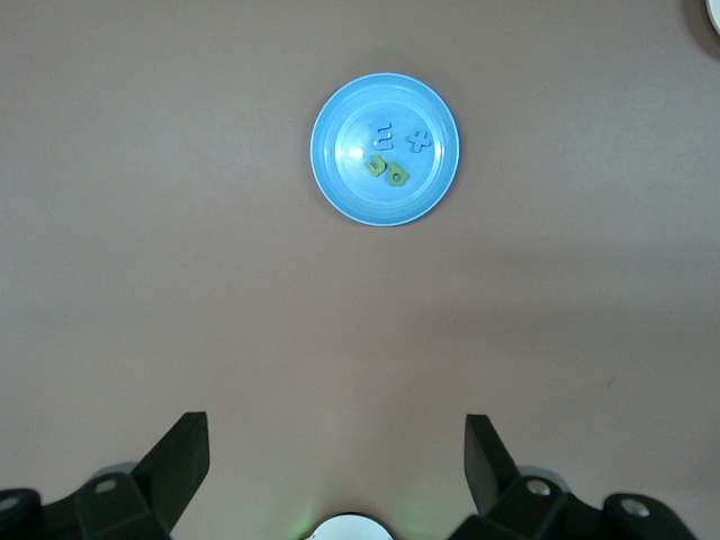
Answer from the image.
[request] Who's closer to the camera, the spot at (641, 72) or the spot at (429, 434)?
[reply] The spot at (641, 72)
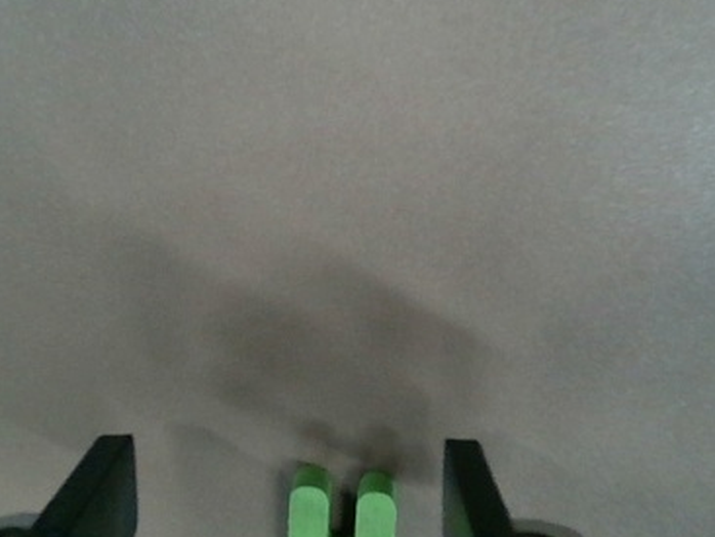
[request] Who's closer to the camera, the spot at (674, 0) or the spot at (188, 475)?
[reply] The spot at (674, 0)
